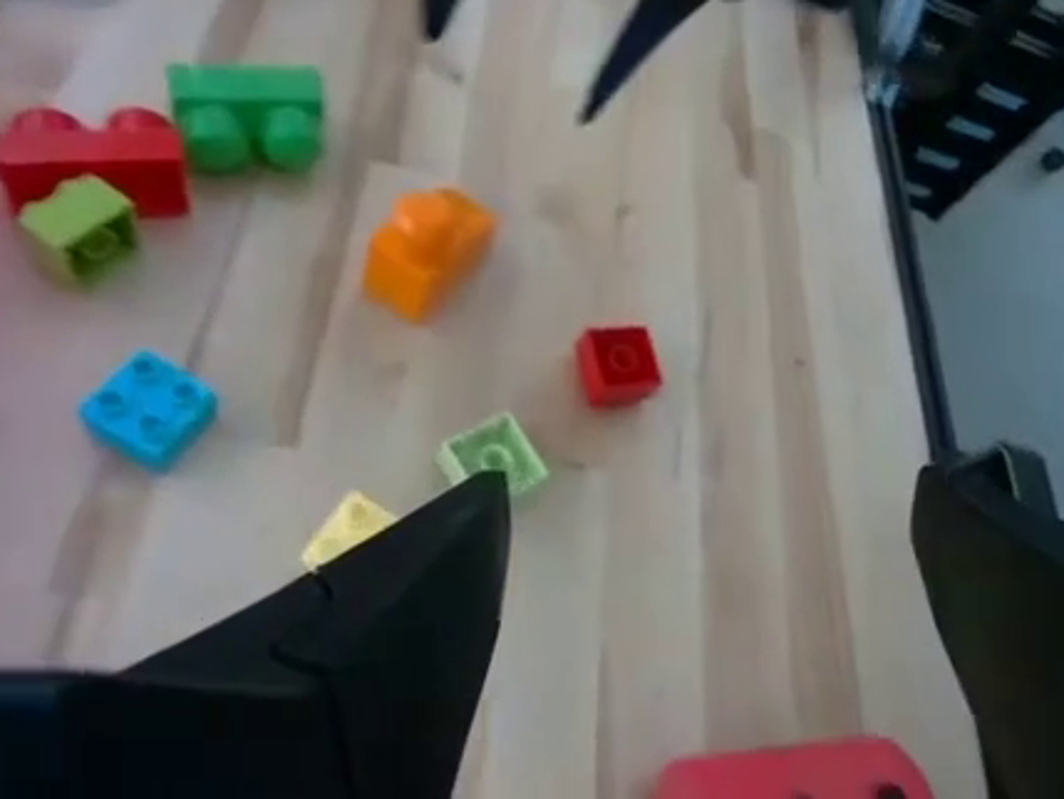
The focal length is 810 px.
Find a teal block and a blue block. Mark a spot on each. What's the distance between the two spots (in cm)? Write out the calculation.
Teal block: pixel (494, 447), depth ≈ 32.9 cm
Blue block: pixel (152, 405), depth ≈ 29.0 cm
Difference in the image plane ≈ 11.9 cm
Depth difference = 32.9 − 29.0 = 3.9 cm
Distance = √(difference in the image plane² + depth difference²) = √(11.9² + 3.9²) = 12.5 cm
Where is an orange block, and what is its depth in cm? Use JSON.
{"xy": [432, 239], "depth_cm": 33.0}
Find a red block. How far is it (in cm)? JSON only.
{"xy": [53, 152], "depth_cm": 30.6}
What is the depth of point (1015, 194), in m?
2.227
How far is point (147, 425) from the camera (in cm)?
28.5
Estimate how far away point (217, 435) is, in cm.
31.2
